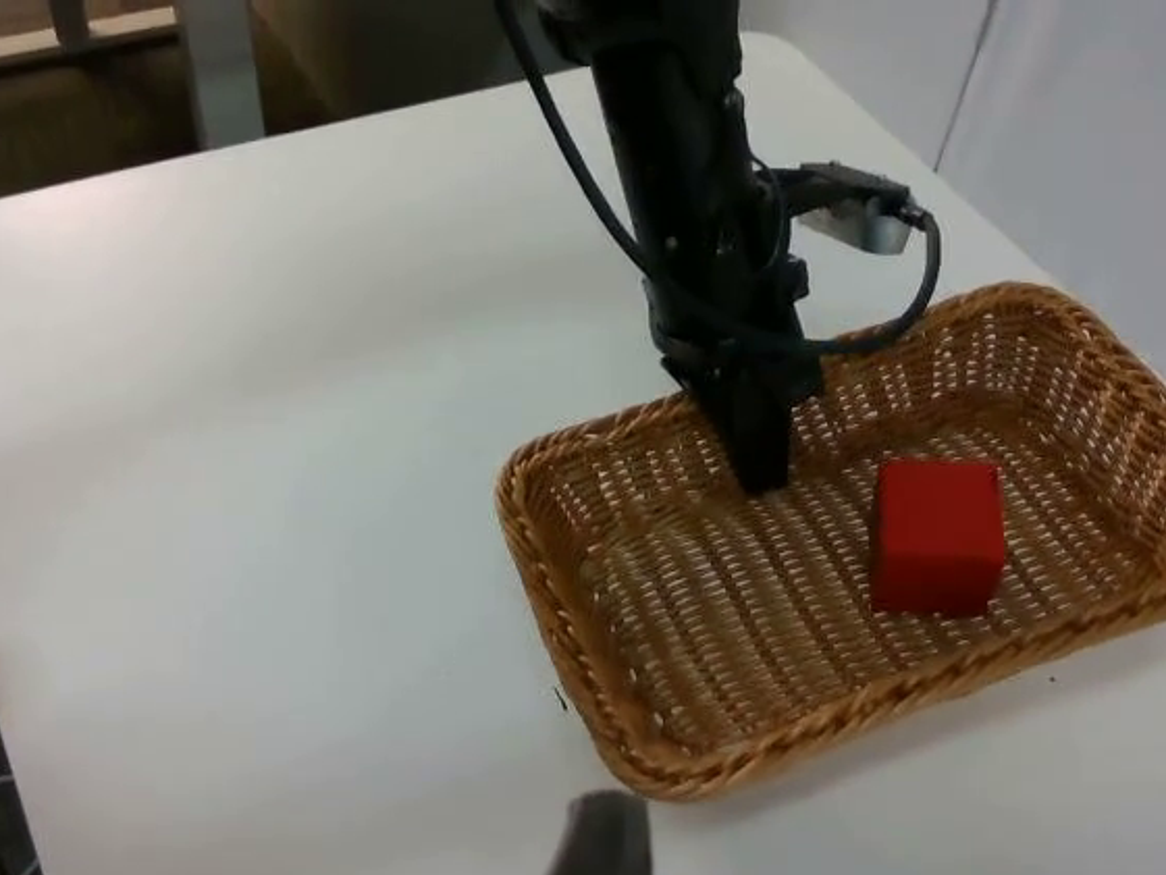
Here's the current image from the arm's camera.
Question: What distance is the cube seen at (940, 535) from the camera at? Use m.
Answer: ~0.592 m.

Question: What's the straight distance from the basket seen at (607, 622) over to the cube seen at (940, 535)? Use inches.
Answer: ~6.4 in.

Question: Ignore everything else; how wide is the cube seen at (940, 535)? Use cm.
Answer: ~6.0 cm.

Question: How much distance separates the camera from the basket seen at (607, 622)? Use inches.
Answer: ~24.6 in.

